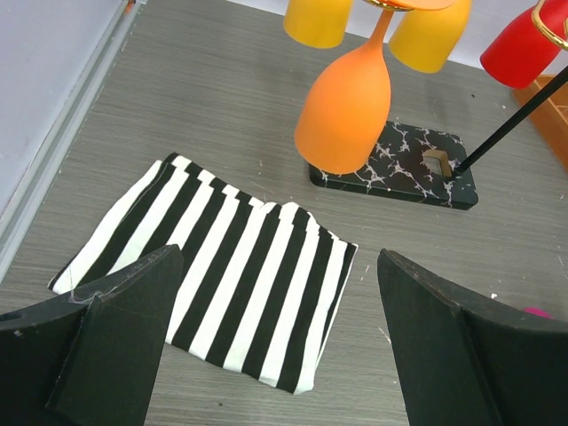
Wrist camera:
gap between jaw tips and the striped cloth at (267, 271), in cm?
26.4
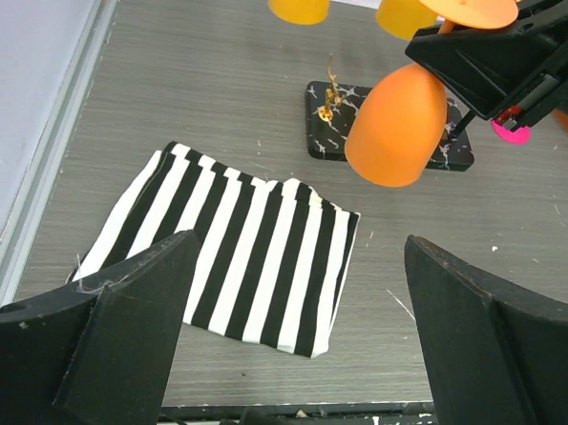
gap between jaw tips and the striped cloth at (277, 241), in cm?
31.6
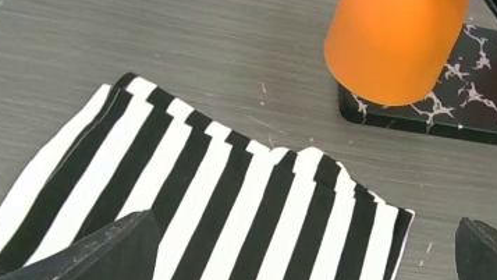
gap between jaw tips and the striped cloth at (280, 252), in cm?
27.5
